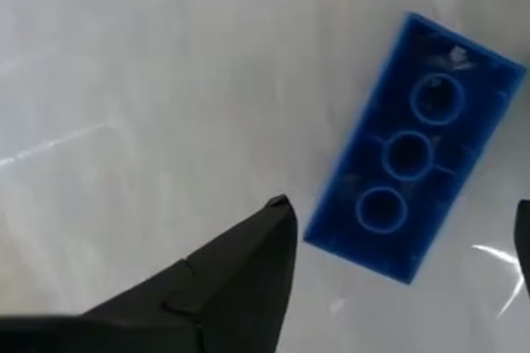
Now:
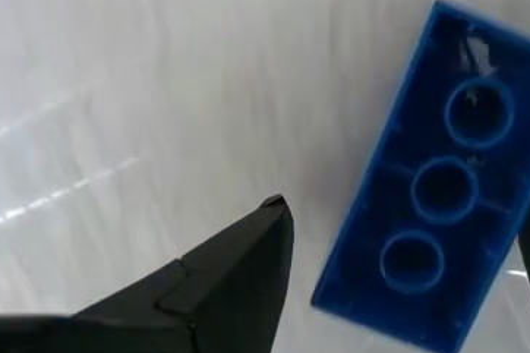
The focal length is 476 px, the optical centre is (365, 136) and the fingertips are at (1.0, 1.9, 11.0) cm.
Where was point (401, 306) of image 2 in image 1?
[372, 243]
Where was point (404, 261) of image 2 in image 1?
[376, 209]
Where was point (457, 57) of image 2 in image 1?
[422, 56]
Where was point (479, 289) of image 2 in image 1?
[430, 231]
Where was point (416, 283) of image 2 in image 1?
[384, 226]
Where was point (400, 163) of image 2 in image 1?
[375, 133]
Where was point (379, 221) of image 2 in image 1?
[357, 178]
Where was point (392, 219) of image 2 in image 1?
[367, 176]
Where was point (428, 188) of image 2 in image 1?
[395, 153]
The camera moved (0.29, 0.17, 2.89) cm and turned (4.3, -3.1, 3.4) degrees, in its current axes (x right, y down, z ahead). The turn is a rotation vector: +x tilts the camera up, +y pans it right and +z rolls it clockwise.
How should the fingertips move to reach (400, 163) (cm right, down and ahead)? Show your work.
Match in image 1: (375, 133)
Lens distortion: small
With the camera's turn undone = (375, 133) rotated by (-4.3, 3.1, -3.4) degrees = (402, 167)
Shift in y = 167 - 163 = 4 px, too small to triangulate
Depth by eye ≈ 9.4 cm
Right of the camera = (x - centre x) · depth / focal length = (400 - 365) · 9.4 / 476 = 0.7 cm
Down from the camera = (y - centre y) · depth / focal length = (163 - 136) · 9.4 / 476 = 0.5 cm
Offset = (right, down, depth) - fingertips = (0.7, 0.5, 9.4) - (1.0, 1.9, 11.0) = (-0.3, -1.4, -1.6) cm
Between the fingers? no
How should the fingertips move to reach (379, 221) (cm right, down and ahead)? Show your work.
Match in image 1: (357, 178)
Lens distortion: small
With the camera's turn undone = (357, 178) rotated by (-4.3, 3.1, -3.4) degrees = (386, 214)
Shift in x = 386 - 379 = 7 px, too small to triangulate
Depth by eye ≈ 9.7 cm
Right of the camera = (x - centre x) · depth / focal length = (379 - 365) · 9.7 / 476 = 0.3 cm
Down from the camera = (y - centre y) · depth / focal length = (221 - 136) · 9.7 / 476 = 1.7 cm
Offset = (right, down, depth) - fingertips = (0.3, 1.7, 9.7) - (1.0, 1.9, 11.0) = (-0.7, -0.2, -1.3) cm
Between the fingers? yes
